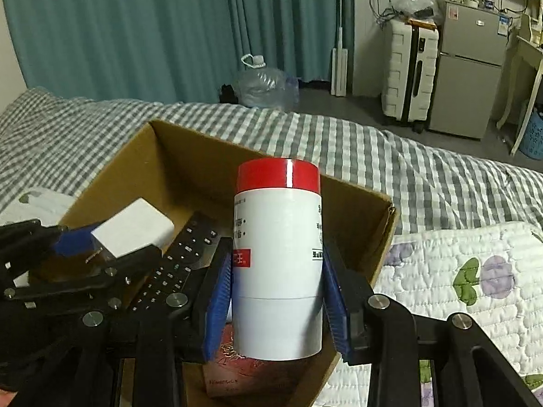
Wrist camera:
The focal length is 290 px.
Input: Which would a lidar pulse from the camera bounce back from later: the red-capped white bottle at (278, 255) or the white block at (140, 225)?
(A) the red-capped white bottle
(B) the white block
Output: (B) the white block
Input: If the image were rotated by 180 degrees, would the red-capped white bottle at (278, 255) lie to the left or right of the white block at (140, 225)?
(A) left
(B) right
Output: (A) left
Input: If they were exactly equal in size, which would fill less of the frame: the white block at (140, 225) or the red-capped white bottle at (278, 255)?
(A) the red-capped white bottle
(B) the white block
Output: (B) the white block
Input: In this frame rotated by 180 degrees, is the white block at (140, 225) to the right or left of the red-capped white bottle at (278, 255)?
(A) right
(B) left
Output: (A) right
